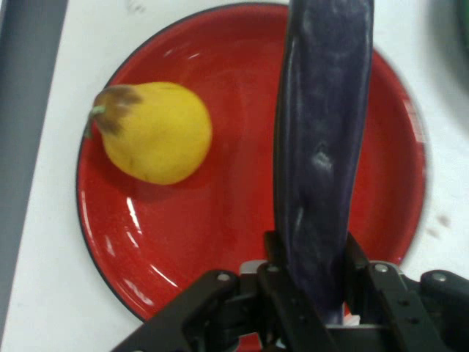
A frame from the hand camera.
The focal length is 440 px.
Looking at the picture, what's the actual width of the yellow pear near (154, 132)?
3.2in
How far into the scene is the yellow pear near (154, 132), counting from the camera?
10.9in
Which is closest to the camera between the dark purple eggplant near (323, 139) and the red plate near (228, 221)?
the dark purple eggplant
